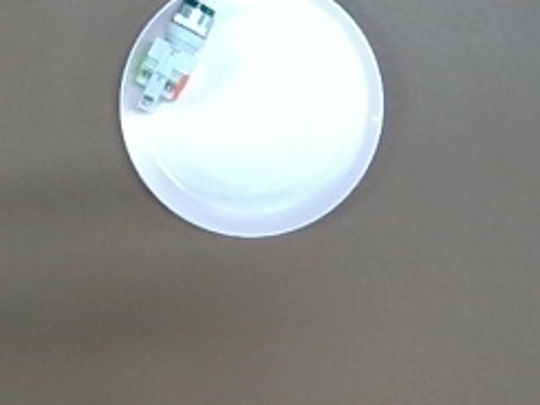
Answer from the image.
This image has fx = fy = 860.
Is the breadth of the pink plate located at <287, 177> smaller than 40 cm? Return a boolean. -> true
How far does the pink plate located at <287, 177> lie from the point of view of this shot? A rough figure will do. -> 62 cm
